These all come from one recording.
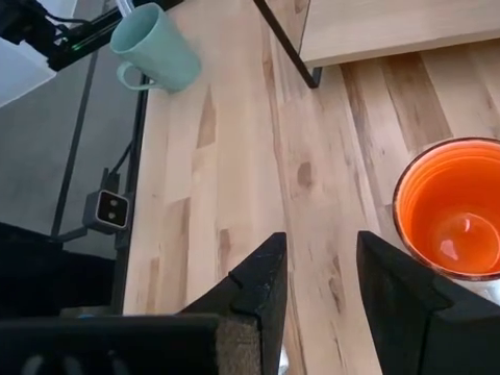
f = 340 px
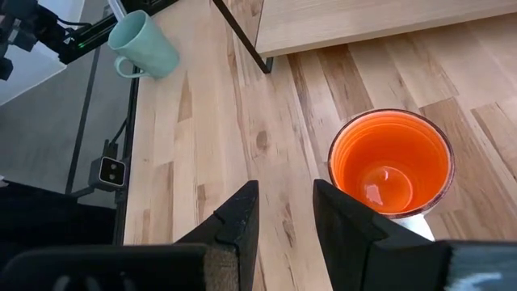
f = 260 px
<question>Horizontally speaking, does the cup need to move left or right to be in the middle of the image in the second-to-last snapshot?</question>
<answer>Right</answer>
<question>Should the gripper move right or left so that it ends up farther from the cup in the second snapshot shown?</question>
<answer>Right</answer>
